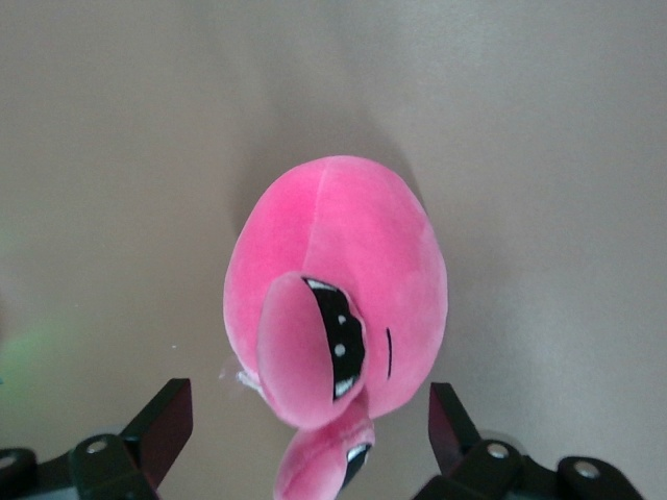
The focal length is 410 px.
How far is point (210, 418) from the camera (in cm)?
41.6
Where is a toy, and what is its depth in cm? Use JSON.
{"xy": [344, 260], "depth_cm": 18.8}
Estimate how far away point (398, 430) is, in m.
0.361
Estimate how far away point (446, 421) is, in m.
0.126
